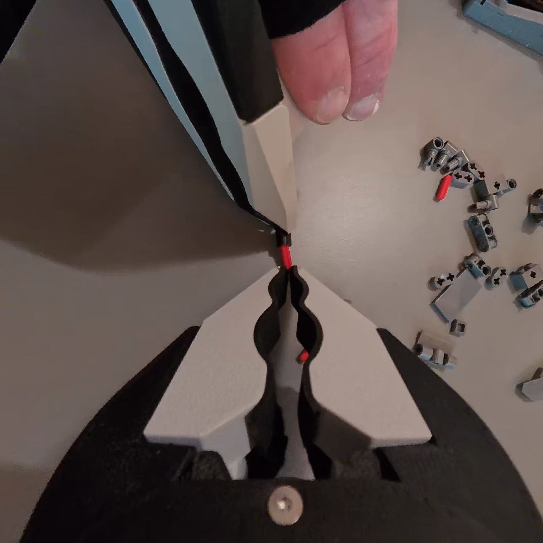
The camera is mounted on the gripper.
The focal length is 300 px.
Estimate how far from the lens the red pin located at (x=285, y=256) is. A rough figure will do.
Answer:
0.15 m
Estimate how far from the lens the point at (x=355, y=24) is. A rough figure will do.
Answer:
0.09 m
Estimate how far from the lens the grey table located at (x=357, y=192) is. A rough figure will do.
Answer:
0.17 m
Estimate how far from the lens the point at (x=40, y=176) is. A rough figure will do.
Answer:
0.14 m
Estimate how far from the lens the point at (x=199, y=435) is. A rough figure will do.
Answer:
0.06 m
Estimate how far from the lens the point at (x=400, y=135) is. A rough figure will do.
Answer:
0.18 m
